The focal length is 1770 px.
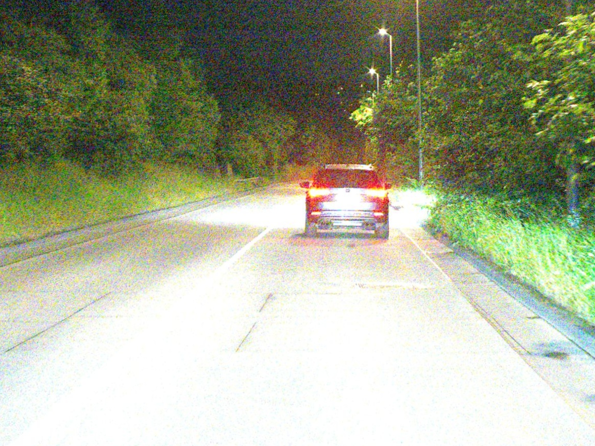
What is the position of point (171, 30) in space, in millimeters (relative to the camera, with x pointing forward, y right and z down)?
(68065, -4845, -7385)

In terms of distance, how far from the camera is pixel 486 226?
94.3 feet

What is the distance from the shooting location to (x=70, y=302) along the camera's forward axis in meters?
19.7

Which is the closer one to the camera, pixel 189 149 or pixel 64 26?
pixel 64 26

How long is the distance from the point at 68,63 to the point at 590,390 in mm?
30385

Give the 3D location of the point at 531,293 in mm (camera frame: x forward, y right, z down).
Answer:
(20078, 2673, 797)

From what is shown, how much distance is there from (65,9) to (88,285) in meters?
24.3

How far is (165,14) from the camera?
67.7 m

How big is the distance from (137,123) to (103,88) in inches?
260

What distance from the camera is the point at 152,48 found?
67.3 metres

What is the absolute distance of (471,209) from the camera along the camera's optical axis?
32621 mm

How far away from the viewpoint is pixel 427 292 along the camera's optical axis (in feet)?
71.1

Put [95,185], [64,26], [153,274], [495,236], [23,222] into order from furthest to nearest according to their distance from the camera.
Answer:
1. [64,26]
2. [95,185]
3. [23,222]
4. [495,236]
5. [153,274]

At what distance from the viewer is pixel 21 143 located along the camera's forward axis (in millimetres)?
36009

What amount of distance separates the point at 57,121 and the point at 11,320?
20087 millimetres

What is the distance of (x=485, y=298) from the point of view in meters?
20.5

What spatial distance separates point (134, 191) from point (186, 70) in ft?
68.0

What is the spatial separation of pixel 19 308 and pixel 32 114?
18141mm

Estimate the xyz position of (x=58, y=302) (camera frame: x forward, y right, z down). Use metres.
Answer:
(19.69, -2.65, 0.88)

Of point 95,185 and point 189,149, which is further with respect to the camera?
point 189,149

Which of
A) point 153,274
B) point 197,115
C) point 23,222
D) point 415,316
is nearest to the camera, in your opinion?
point 415,316

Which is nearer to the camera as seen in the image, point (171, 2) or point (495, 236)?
point (495, 236)

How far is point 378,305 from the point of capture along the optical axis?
1943 cm
